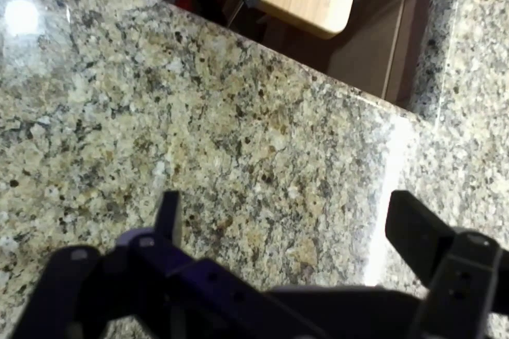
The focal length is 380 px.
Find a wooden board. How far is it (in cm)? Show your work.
Pixel: (301, 0)
Opposite edges: (260, 10), (350, 10)
Size in the image = 350 - 260 = 90 px
Actual size ~ 10.4 cm
Distance from the camera = focal length * actual size / size in the image = 380 * 10.4 / 90 = 43.9 cm
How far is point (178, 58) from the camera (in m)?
0.302
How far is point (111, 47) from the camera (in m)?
0.287
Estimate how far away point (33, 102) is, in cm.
26.7
